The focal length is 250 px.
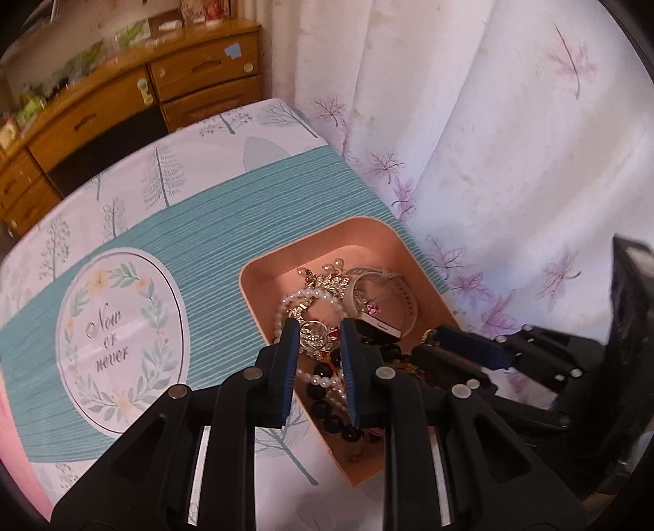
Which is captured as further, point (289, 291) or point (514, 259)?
point (514, 259)

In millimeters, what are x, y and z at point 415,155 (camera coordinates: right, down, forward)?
(170, -182, 402)

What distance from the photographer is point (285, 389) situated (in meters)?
0.075

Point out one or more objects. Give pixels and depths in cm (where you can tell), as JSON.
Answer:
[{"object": "wooden dresser", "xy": [122, 97]}, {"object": "white-strapped watch", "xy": [392, 286], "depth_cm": 22.4}, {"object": "gold rhinestone brooch", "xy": [327, 281], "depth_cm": 21.4}, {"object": "pink tray", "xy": [261, 281], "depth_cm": 21.3}, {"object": "floral curtain", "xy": [490, 163], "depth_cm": 22.3}, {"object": "tablecloth", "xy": [143, 228], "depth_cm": 23.7}]

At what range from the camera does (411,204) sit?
0.384m

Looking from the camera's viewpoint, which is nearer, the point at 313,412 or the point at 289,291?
the point at 313,412

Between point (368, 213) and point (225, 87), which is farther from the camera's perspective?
point (225, 87)

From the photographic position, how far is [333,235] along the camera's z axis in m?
0.213

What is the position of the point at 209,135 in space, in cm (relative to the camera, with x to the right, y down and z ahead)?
(-16.4, -18.0, 31.4)

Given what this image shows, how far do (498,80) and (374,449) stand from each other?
36.0 cm

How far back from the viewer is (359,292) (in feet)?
0.696

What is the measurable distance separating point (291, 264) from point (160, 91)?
74.3 centimetres

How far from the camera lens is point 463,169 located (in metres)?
0.257

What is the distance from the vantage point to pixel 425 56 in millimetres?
227

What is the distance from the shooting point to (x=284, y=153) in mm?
303

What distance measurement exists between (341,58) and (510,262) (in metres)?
0.468

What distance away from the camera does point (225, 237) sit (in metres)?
0.242

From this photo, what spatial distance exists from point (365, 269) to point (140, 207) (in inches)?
10.83
